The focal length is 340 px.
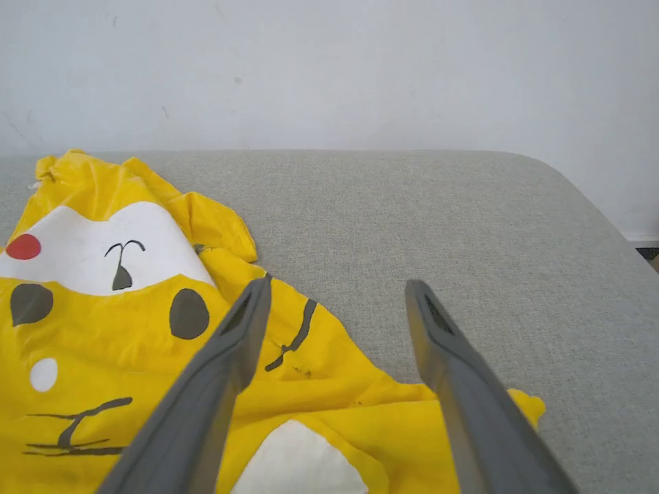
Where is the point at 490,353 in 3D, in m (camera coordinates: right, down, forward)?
(0.108, 0.072, 0.225)

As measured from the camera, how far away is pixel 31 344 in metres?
0.20

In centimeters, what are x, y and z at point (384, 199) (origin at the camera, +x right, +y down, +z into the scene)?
(5.5, -4.8, 34.3)

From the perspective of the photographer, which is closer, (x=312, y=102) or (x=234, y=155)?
(x=234, y=155)

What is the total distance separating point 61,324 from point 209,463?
0.711 ft

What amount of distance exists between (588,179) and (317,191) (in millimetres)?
582

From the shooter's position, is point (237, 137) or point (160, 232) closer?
point (160, 232)

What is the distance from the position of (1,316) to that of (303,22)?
1.488ft

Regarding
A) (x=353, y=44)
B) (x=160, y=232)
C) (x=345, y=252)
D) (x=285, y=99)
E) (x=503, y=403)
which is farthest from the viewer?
(x=285, y=99)

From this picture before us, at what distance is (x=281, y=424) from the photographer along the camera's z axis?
0.559 feet

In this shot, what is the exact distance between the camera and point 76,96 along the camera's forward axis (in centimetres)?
51.7

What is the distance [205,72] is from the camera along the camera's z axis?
495 mm

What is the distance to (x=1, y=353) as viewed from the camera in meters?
0.20

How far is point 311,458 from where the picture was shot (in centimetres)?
15.7

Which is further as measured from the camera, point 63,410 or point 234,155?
point 234,155

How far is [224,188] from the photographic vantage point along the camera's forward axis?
0.35 meters

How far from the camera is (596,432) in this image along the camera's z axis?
19.3 cm

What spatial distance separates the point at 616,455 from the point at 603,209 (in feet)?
2.17

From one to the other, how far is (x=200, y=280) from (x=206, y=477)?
0.547 feet

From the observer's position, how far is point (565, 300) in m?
0.26

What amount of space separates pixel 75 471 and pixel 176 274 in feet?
0.37

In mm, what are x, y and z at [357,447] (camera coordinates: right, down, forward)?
(14, 97, 162)

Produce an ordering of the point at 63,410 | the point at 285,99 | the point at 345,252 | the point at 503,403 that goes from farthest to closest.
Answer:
the point at 285,99
the point at 345,252
the point at 63,410
the point at 503,403
